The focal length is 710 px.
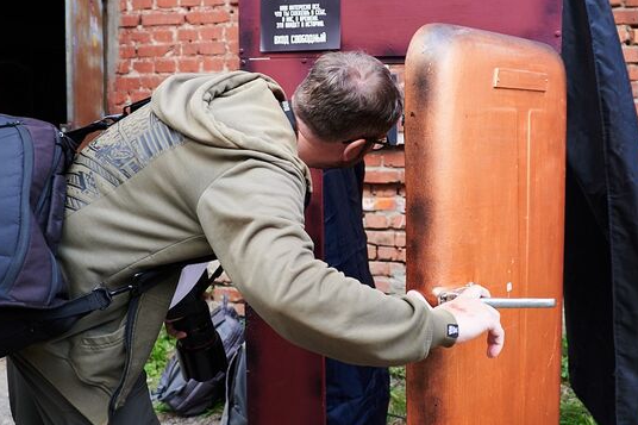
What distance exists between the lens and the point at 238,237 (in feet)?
4.41

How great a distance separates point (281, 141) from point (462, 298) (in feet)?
1.63

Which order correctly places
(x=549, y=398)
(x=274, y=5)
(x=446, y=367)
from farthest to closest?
(x=274, y=5) → (x=549, y=398) → (x=446, y=367)

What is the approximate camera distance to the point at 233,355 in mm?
3363

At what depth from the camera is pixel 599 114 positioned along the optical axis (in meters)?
2.20

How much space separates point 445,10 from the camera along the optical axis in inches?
83.2

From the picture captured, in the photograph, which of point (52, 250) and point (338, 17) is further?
point (338, 17)

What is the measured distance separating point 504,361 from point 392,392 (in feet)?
6.53

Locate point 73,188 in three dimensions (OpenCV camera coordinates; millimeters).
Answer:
(-561, -55, 1641)

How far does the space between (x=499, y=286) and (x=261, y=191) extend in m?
0.61

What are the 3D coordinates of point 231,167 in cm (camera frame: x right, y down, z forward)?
(-17, -9, 141)

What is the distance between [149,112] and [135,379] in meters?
0.63

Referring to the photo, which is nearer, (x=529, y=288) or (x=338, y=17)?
(x=529, y=288)

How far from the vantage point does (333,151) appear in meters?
1.69

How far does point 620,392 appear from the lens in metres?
2.38

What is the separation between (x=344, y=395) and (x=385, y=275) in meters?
1.58

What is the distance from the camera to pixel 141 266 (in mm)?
1582

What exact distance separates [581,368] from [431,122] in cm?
152

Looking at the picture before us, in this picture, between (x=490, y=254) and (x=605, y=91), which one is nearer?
(x=490, y=254)

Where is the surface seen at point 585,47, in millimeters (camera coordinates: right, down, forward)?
(844, -525, 2234)

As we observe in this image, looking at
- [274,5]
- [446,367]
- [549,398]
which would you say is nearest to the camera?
[446,367]

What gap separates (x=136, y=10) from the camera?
180 inches

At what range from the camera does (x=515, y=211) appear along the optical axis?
166cm
